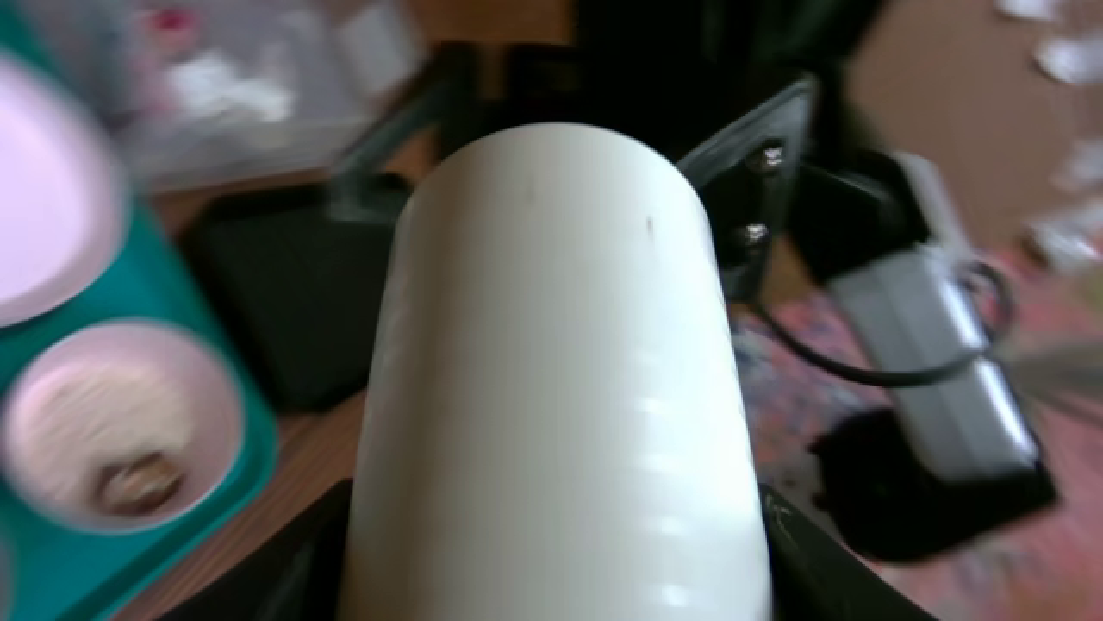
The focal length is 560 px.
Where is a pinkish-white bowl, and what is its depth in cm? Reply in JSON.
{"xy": [143, 344], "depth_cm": 35.5}
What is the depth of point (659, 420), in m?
0.070
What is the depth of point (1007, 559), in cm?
89.4
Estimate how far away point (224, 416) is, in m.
0.381
